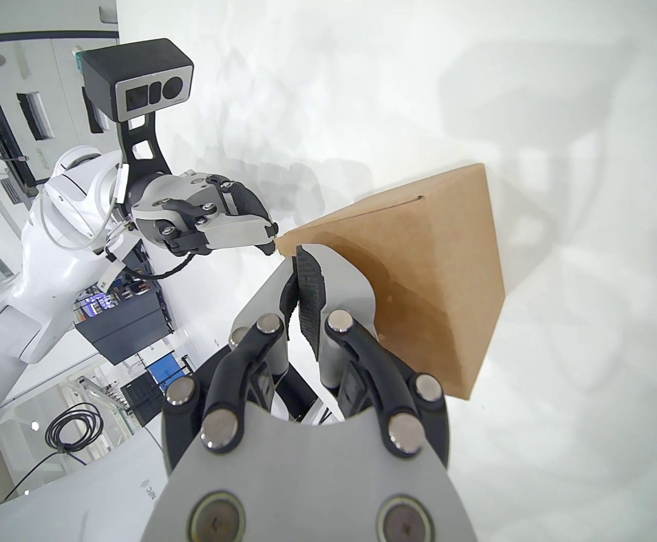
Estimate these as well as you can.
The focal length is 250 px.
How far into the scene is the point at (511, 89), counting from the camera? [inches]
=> 4.1 in.
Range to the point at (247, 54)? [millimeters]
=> 204 mm.
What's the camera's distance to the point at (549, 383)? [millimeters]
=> 140 mm.
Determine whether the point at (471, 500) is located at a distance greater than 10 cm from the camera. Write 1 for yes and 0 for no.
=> 1
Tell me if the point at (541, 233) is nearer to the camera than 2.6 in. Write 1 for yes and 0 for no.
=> 0
